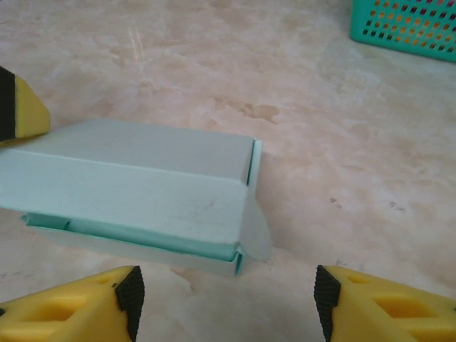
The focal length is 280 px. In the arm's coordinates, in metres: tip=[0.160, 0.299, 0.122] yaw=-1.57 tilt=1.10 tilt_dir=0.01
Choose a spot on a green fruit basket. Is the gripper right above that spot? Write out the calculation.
Green fruit basket: at (412, 26)
Going straight down, the gripper lands at: (232, 330)
Gap right in the image: about 0.230 m
Gap up in the image: about 0.327 m
Image right, in the arm's axes = (cos(yaw), sin(yaw)) = (cos(-1.57), sin(-1.57)) = (0.001, -1.000)
Image up, in the arm's axes = (-sin(yaw), cos(yaw)) = (1.000, 0.001)
Move = gap right * image right + gap up * image up = 0.230 * (0.001, -1.000) + 0.327 * (1.000, 0.001) = (0.327, -0.230) m
Target = tip + move = (0.160, 0.299) + (0.327, -0.230) = (0.487, 0.069) m
Length of the move = sqrt(0.327^2 + (-0.230)^2) = 0.400 m
Lined up (within 0.02 m)? 0.400 >= 0.02, so no
